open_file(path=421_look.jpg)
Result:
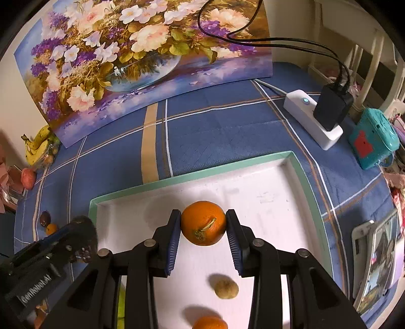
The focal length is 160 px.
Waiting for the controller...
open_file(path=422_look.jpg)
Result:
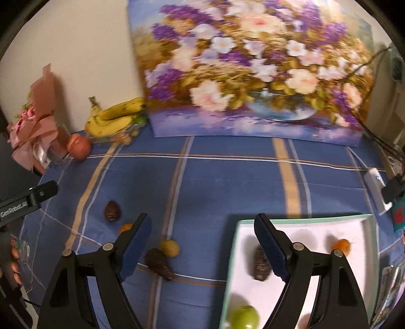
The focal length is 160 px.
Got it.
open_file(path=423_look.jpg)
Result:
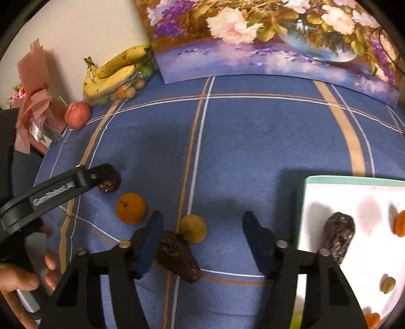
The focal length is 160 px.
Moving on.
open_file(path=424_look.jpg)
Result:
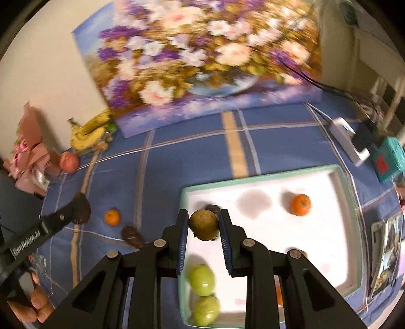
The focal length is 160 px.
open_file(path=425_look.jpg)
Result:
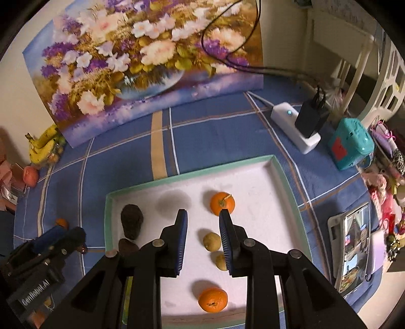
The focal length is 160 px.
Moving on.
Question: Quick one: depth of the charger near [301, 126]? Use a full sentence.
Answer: From where the picture was taken, the charger near [301, 126] is about 0.234 m away.

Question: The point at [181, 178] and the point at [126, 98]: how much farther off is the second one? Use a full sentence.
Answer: In this image, the point at [126, 98] is behind the point at [181, 178] by roughly 0.071 m.

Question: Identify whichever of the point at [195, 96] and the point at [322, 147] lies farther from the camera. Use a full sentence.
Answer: Between the point at [195, 96] and the point at [322, 147], the object deeper in the scene is the point at [195, 96].

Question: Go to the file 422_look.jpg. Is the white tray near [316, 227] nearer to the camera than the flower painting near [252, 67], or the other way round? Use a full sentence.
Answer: Comparing how far the flower painting near [252, 67] and the white tray near [316, 227] are from the camera, the nearer is the white tray.

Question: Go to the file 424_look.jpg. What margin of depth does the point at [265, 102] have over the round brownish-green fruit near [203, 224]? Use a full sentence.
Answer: The distance from the camera to the point at [265, 102] minus the distance to the round brownish-green fruit near [203, 224] comes out to 0.223 m.

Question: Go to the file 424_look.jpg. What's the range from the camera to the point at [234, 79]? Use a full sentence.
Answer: Along the camera's viewing axis, the point at [234, 79] is 0.304 m out.

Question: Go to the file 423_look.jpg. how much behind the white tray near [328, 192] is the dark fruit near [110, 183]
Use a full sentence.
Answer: The difference in camera distance, the dark fruit near [110, 183] minus the white tray near [328, 192], is 0.054 m.

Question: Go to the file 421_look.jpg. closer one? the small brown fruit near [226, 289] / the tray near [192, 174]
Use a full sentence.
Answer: Between the small brown fruit near [226, 289] and the tray near [192, 174], the one more in the foreground is the small brown fruit.

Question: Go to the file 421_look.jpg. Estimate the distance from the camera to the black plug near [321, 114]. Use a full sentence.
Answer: The range from the camera to the black plug near [321, 114] is 0.166 m.

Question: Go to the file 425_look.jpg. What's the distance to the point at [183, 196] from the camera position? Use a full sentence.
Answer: The photo places the point at [183, 196] at a depth of 0.245 m.

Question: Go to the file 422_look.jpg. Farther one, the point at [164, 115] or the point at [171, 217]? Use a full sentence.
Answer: Between the point at [164, 115] and the point at [171, 217], the more distant from the lens is the point at [164, 115].

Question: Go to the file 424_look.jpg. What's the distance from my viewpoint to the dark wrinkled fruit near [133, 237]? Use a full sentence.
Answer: The scene depth at the dark wrinkled fruit near [133, 237] is 0.243 m.

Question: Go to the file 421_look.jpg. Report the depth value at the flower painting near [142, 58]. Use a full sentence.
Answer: The range from the camera to the flower painting near [142, 58] is 0.223 m.

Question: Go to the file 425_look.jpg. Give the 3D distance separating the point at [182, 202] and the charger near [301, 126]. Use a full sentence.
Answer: The distance separating the point at [182, 202] and the charger near [301, 126] is roughly 0.250 m.

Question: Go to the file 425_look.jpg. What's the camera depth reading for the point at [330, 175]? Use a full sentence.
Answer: The estimated depth of the point at [330, 175] from the camera is 0.222 m.

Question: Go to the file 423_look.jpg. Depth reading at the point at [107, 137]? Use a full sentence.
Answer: The z-distance from the camera to the point at [107, 137] is 0.244 m.

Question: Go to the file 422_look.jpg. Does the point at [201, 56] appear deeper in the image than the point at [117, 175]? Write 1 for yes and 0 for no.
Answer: 0

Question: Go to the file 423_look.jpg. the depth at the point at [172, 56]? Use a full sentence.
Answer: The camera's distance to the point at [172, 56] comes out to 0.223 m.

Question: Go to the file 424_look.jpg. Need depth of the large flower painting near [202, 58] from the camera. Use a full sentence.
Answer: Relative to the camera, the large flower painting near [202, 58] sits at a depth of 0.270 m.

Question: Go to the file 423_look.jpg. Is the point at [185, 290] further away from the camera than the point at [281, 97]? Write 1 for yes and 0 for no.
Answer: 0

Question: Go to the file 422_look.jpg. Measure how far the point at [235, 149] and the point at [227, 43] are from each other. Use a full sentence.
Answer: Taking depth into account, the point at [235, 149] and the point at [227, 43] are 0.223 m apart.

